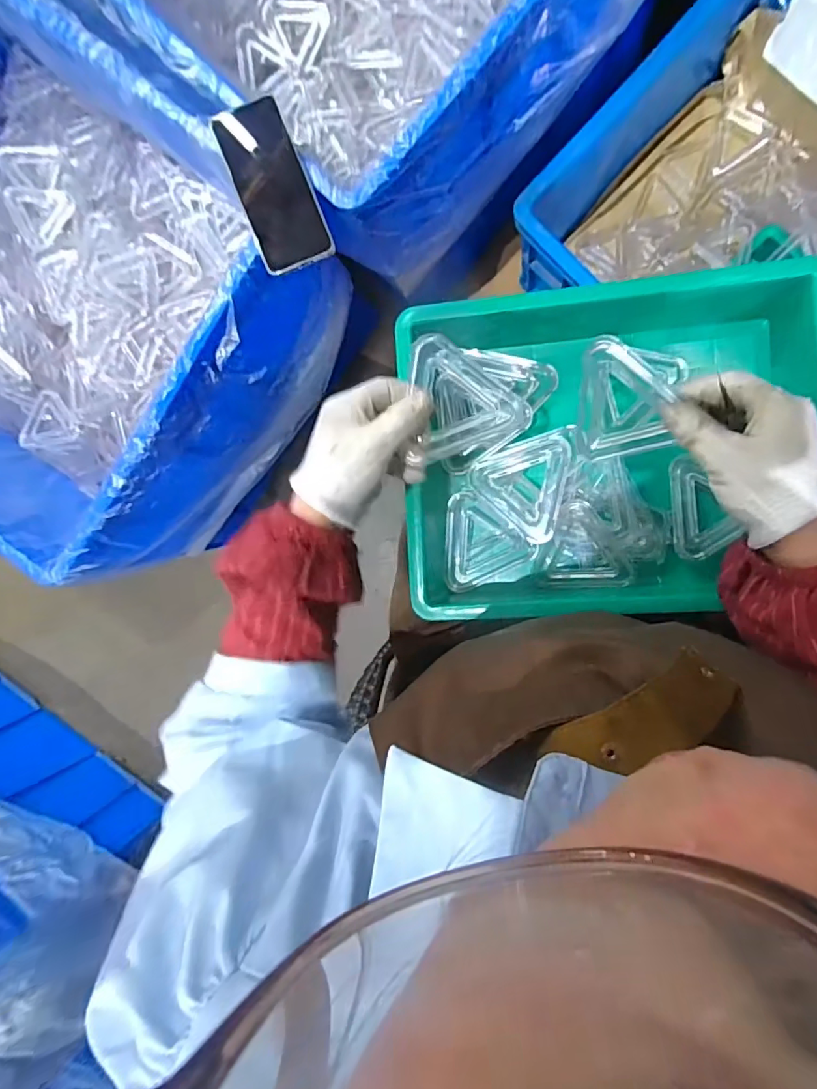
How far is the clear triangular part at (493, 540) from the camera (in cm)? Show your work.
Edge pixels: (463, 490), (463, 592)
Actual span ≈ 9.8 cm
Apparent span = 592 - 490 = 102 px
Focal length ≈ 510 px
Depth = focal length * actual span / apparent span = 510 * 9.8 / 102 = 49.0 cm
